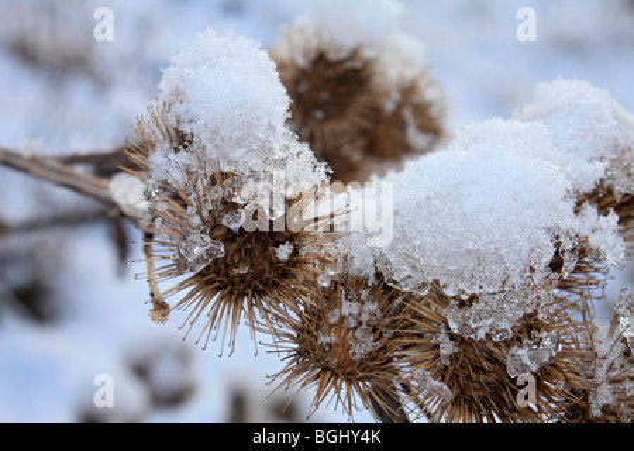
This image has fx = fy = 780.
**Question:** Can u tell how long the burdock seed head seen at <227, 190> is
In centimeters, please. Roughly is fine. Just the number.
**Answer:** 4

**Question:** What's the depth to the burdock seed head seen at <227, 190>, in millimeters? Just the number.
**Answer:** 99

